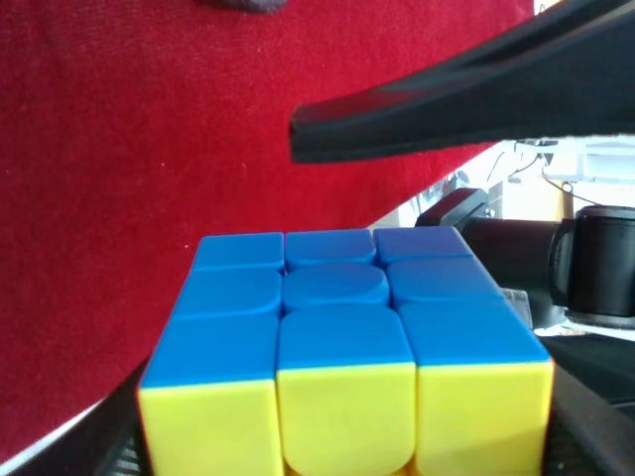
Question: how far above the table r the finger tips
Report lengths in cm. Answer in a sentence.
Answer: The drop is 24.3 cm.

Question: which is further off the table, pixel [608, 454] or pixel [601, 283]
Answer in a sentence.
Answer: It's pixel [608, 454].

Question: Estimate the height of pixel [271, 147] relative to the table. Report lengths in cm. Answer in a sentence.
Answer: Its height is 0.0 cm.

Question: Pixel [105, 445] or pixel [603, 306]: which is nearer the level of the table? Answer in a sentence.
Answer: It's pixel [603, 306].

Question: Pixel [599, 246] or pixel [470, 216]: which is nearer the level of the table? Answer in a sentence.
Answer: Pixel [470, 216] is lower.

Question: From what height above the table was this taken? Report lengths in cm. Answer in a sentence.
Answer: The camera is at 31.1 cm.

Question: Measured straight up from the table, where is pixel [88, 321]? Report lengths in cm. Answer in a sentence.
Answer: It's 0.0 cm up.

